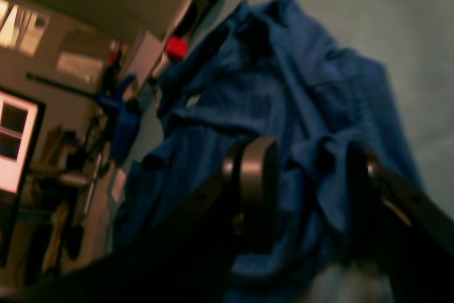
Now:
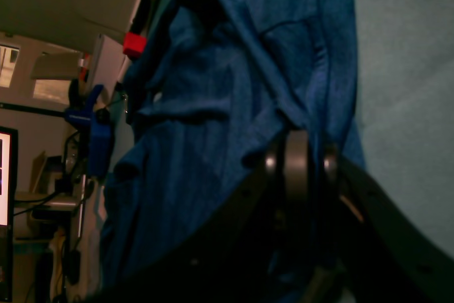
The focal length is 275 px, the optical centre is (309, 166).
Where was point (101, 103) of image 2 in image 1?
[130, 92]
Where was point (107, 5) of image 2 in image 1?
[154, 6]
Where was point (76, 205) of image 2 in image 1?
[86, 182]
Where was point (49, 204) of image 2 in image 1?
[60, 178]
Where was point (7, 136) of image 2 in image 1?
[34, 108]
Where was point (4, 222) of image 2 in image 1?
[13, 189]
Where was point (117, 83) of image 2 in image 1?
[149, 76]
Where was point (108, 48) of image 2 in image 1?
[148, 43]
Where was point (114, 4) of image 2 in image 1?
[160, 6]
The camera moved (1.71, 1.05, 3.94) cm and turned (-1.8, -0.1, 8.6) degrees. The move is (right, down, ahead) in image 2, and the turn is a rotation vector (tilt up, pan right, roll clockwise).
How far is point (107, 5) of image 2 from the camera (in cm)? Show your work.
Same point in image 1: (154, 6)
Lens distortion: small
Without the rotation = (154, 6) rotated by (1.8, 0.1, -8.6) degrees = (129, 20)
Shift in x = 129 - 107 = 22 px
Pixels from centre = 129 - 309 = -180 px
Depth = (focal length * move right - pixels from centre * move ahead) / shift = (275 * 1.71 - (-180) * 3.94) / 22 = (470.25 - (-709.2)) / 22 = 1179.45 / 22 = 53.6 cm
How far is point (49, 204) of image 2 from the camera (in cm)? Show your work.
Same point in image 1: (60, 178)
Lens distortion: too large to triangulate
Depth ≈ 88.1 cm
